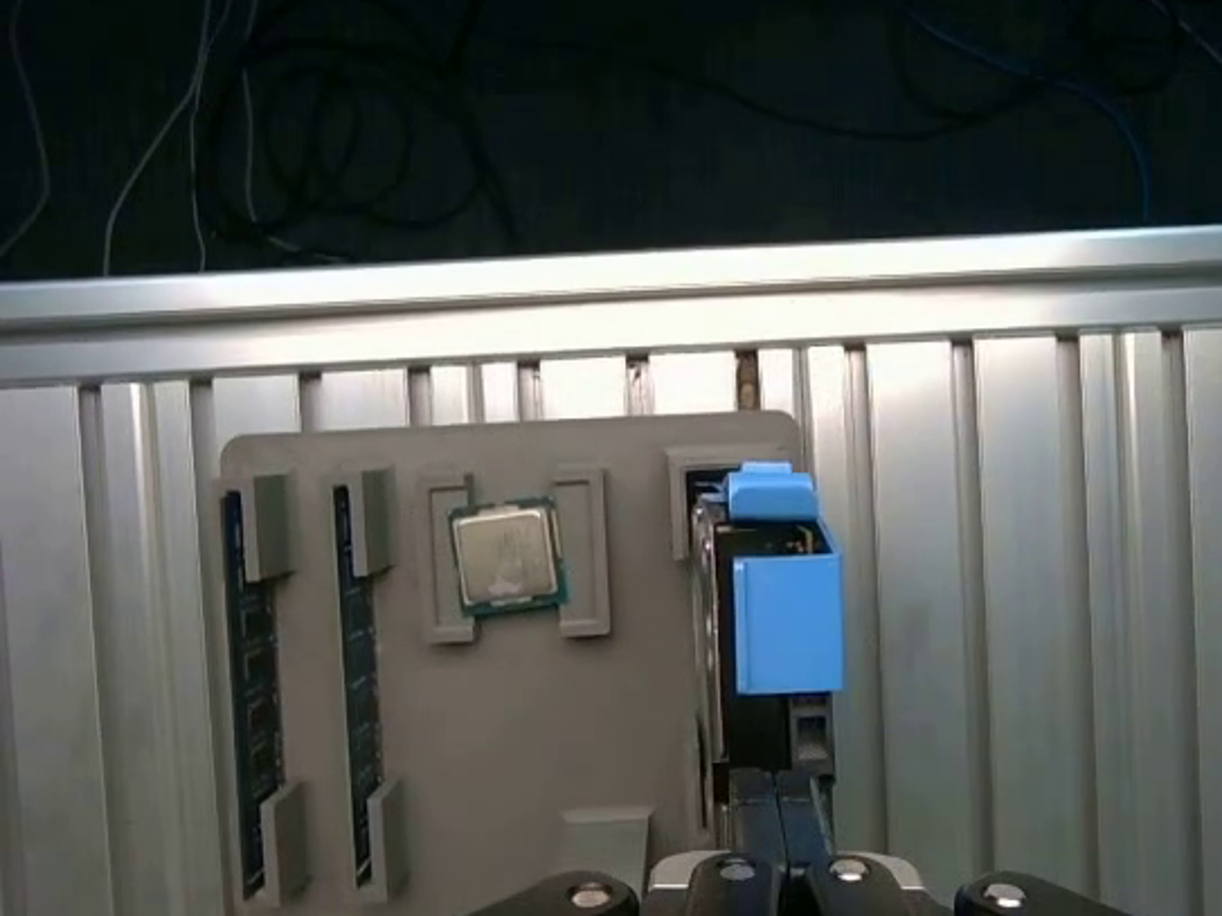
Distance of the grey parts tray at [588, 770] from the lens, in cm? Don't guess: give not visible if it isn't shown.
About 32.0 cm.
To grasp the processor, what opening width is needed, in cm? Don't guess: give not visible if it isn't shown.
About 3.7 cm.
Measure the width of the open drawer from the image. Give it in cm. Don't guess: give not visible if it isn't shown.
not visible
